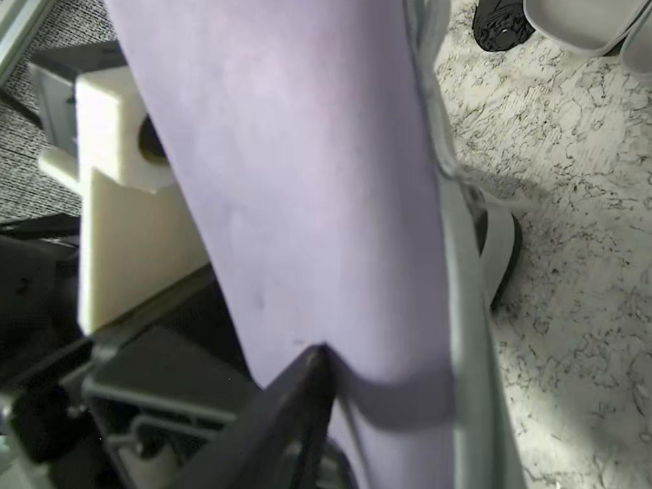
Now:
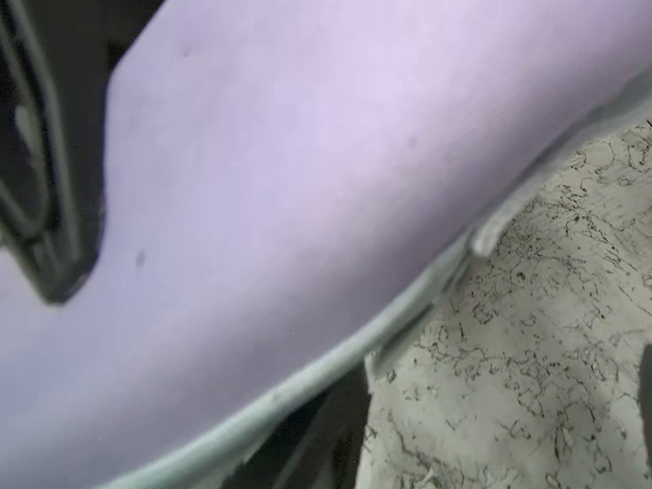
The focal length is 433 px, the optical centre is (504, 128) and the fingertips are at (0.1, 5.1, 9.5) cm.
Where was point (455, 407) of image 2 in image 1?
[553, 419]
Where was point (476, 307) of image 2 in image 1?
[535, 322]
